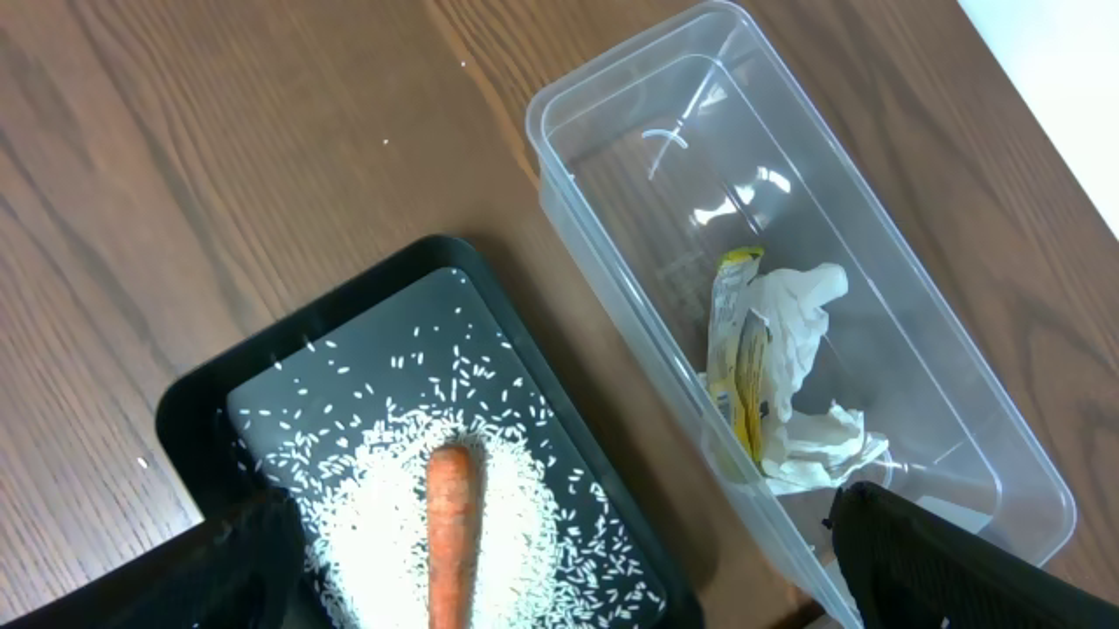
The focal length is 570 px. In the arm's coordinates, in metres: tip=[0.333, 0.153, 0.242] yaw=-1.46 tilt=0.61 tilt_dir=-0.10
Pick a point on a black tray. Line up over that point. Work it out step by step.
Black tray: pixel (306, 324)
Where the gripper would land: (499, 429)
Error right in the picture ≈ -0.109 m
Error up in the picture ≈ 0.058 m
Picture right, in the arm's axes = (cos(yaw), sin(yaw)) = (cos(-1.46), sin(-1.46)) = (0.111, -0.994)
Picture up, in the arm's axes = (-sin(yaw), cos(yaw)) = (0.994, 0.111)
Move = error right * picture right + error up * picture up = -0.109 * (0.111, -0.994) + 0.058 * (0.994, 0.111) = (0.046, 0.115) m
Target = tip + move = (0.333, 0.153) + (0.046, 0.115) = (0.379, 0.268) m
Distance to move = sqrt(0.046^2 + 0.115^2) = 0.124 m
Lined up to begin with (within 0.02 m)? 0.124 >= 0.02, so no
